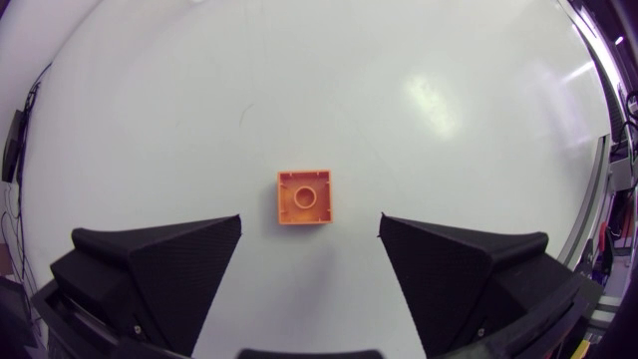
### How much jaw opening does the orange duplo brick at column 303, row 195 require (cm)?
3.2

